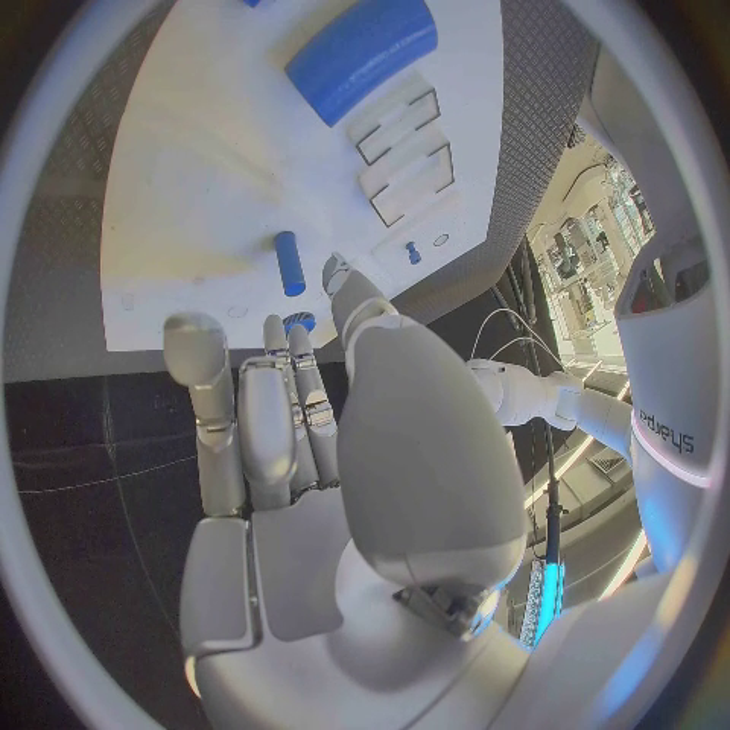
[INFO] depth to point (452, 263) (inches): 13.1
[INFO] point (225, 306) camera distance (inches): 7.4
[INFO] point-to-point distance point (336, 166)–point (452, 263) (inches): 11.4
[INFO] front-most of point (504, 370), point (457, 215): point (457, 215)
[INFO] Euclidean point (225, 306)–point (307, 323) (inches): 4.8
[INFO] distance from camera to point (336, 166) (inches): 4.4
